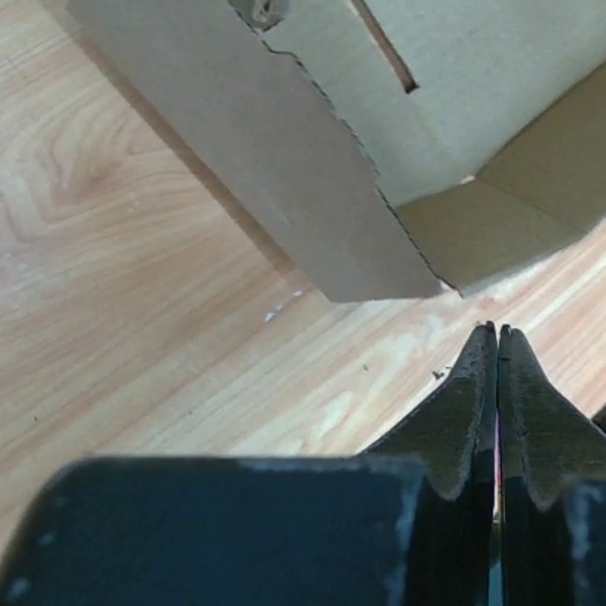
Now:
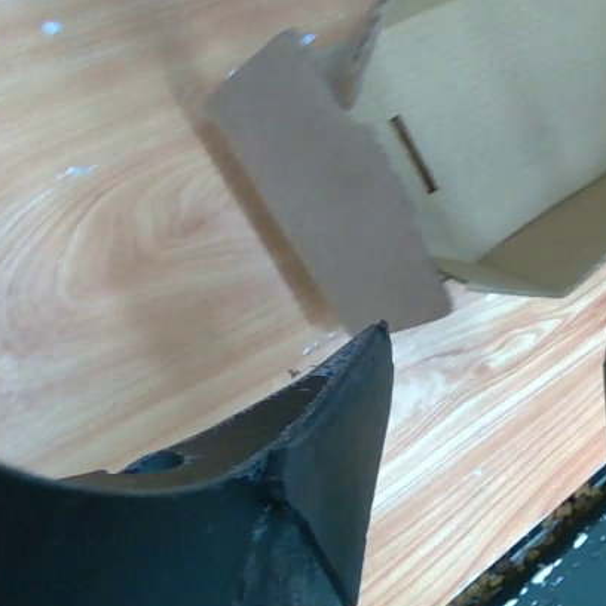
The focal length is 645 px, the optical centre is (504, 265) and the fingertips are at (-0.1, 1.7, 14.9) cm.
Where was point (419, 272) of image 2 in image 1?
[391, 241]
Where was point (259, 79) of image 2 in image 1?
out of view
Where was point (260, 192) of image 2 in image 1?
[174, 127]
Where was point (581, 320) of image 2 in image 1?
[600, 229]
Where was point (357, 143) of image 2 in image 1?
[284, 76]
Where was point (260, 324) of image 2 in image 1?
[205, 295]
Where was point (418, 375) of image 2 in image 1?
[408, 321]
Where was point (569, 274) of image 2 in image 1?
[593, 203]
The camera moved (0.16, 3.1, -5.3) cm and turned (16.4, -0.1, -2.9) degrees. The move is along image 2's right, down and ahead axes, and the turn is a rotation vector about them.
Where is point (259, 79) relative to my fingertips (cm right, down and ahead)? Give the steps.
Same point in image 1: out of view, so can't triangulate
Depth by eye: about 18.1 cm
Right of the camera = (x - centre x) * depth / focal length = (259 - 504) * 18.1 / 645 = -6.9 cm
Down from the camera = (y - centre y) * depth / focal length = (79 - 265) * 18.1 / 645 = -5.2 cm
Offset = (right, down, depth) - fingertips = (-6.9, -5.2, 18.1) - (-0.1, 1.7, 14.9) = (-6.8, -6.9, 3.2) cm
Between the fingers? no
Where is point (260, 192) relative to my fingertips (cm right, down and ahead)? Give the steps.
Same point in image 1: (174, 127)
Lens distortion: small
Corrected for the turn = (174, 127) rotated by (-16.4, 0.1, 2.9) degrees = (186, 298)
Parallax in y = 298 - 192 = 106 px
Pixels from centre = 298 - 265 = 33 px
Depth = (focal length * move down - pixels from centre * move ahead) / parallax = (645 * 3.1 - 33 * (-5.3)) / 106 = (1999.5 - (-174.9)) / 106 = 2174.4 / 106 = 20.5 cm
Right of the camera = (x - centre x) * depth / focal length = (260 - 504) * 20.5 / 645 = -7.8 cm
Down from the camera = (y - centre y) * depth / focal length = (192 - 265) * 20.5 / 645 = -2.3 cm
Offset = (right, down, depth) - fingertips = (-7.8, -2.3, 20.5) - (-0.1, 1.7, 14.9) = (-7.7, -4.0, 5.6) cm
Between the fingers? no
